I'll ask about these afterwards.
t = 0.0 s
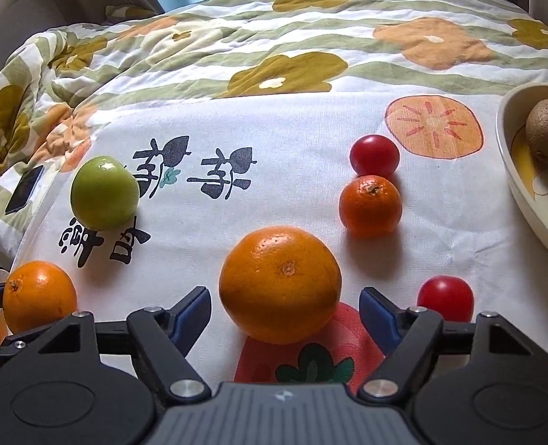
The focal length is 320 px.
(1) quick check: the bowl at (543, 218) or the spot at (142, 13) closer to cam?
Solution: bowl at (543, 218)
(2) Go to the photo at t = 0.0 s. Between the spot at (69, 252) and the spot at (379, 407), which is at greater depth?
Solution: spot at (69, 252)
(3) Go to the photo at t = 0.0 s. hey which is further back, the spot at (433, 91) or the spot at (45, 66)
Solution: spot at (45, 66)
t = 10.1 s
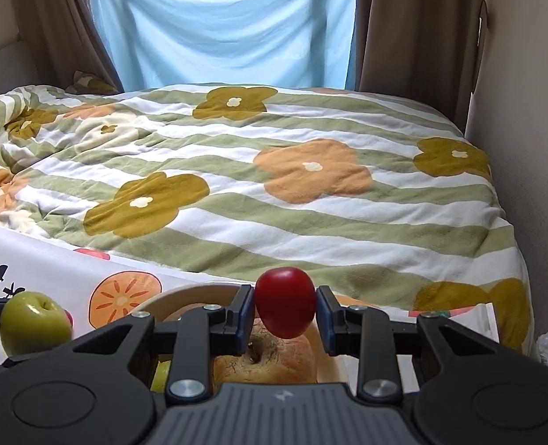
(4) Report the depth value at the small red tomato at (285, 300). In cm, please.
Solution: 13.3
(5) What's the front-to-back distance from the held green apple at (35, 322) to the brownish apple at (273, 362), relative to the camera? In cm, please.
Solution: 5.7
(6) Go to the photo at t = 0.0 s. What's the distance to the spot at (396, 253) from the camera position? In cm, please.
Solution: 18.1
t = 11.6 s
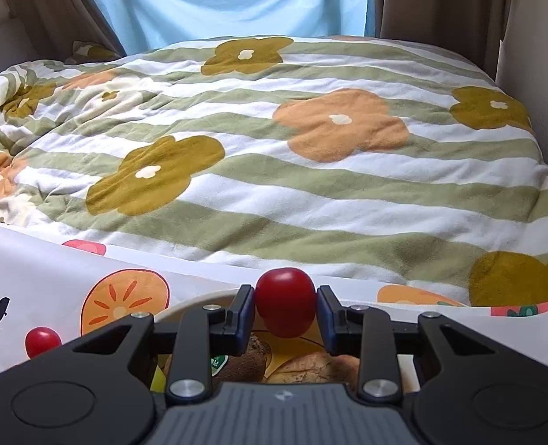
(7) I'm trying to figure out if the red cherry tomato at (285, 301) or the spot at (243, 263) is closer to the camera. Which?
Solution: red cherry tomato at (285, 301)
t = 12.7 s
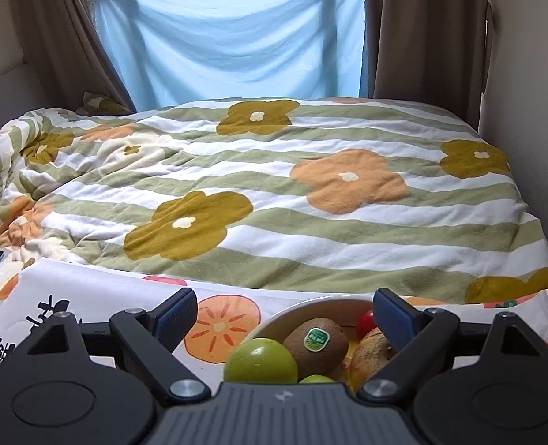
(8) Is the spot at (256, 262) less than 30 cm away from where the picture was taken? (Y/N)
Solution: N
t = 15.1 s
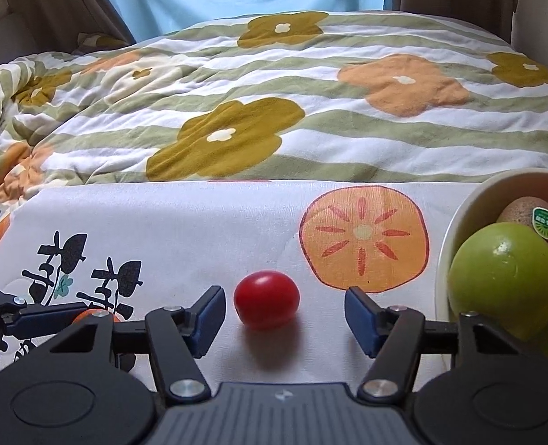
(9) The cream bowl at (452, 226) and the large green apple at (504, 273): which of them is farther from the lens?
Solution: cream bowl
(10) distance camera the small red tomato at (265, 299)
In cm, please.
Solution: 15.9
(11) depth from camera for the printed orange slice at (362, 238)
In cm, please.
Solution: 19.8
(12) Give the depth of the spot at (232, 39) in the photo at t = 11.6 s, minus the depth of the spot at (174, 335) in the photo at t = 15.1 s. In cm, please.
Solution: 93.8
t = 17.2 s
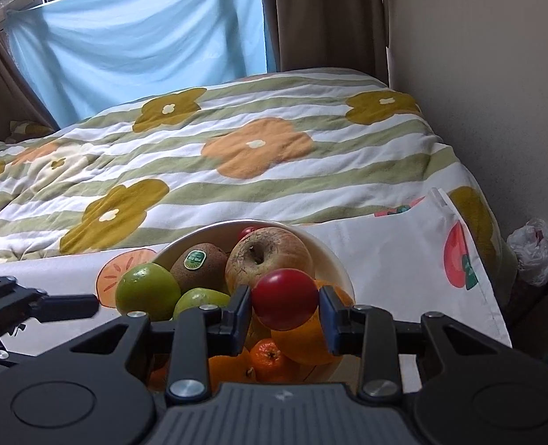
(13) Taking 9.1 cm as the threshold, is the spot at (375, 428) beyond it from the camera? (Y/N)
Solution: N
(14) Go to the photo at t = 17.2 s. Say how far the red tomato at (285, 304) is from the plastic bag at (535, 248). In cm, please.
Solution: 72.7
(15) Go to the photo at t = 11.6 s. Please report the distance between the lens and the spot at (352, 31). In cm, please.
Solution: 119.6
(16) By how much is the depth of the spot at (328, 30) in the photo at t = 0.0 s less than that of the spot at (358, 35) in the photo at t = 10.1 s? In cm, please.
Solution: 44.3
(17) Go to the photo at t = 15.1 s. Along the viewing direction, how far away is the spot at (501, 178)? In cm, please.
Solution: 16.5
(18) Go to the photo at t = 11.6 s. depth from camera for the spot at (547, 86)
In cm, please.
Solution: 64.1
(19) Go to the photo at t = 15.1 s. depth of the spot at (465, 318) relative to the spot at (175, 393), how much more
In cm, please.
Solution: 2.6
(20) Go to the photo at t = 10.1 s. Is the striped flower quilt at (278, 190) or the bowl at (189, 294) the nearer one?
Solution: bowl
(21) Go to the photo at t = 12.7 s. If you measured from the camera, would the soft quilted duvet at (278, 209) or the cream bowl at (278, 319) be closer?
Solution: cream bowl
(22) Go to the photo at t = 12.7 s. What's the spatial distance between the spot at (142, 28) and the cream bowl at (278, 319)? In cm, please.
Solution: 158.1
